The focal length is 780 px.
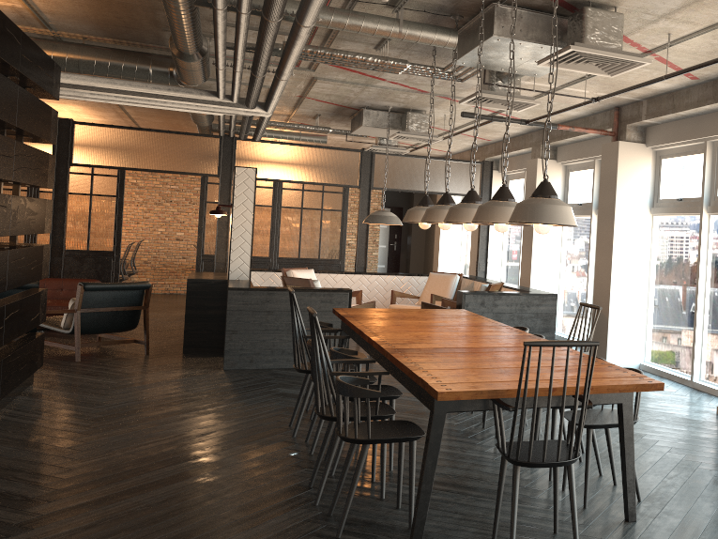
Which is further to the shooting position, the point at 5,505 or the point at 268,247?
the point at 268,247

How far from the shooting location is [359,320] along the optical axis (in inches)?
247

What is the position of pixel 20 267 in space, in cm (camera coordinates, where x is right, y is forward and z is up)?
(-237, 701, 3)

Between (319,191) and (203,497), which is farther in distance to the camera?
(319,191)

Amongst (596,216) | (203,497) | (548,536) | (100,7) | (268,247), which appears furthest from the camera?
(268,247)

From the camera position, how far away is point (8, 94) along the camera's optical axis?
20.7 ft

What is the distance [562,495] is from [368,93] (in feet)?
21.0

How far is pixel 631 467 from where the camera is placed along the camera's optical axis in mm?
3953

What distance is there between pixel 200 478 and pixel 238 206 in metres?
5.12

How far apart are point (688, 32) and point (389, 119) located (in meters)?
5.99

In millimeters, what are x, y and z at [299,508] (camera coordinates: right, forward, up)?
(-272, 4489, -1252)

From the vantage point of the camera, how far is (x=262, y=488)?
4.86 metres

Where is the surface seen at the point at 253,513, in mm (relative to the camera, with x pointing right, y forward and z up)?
(-487, 4452, -1242)

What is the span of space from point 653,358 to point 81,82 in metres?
6.45

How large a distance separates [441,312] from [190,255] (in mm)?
11120

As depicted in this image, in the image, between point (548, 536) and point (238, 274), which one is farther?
point (238, 274)

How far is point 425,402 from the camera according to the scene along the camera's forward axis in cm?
394

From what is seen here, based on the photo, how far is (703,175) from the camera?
7.53 metres

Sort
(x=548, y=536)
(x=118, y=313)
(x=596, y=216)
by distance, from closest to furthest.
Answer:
(x=548, y=536) < (x=118, y=313) < (x=596, y=216)

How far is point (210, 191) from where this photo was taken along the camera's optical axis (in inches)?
543

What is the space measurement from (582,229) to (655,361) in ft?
9.10

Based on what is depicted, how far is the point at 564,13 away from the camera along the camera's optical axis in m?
5.37

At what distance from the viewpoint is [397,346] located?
16.2 feet
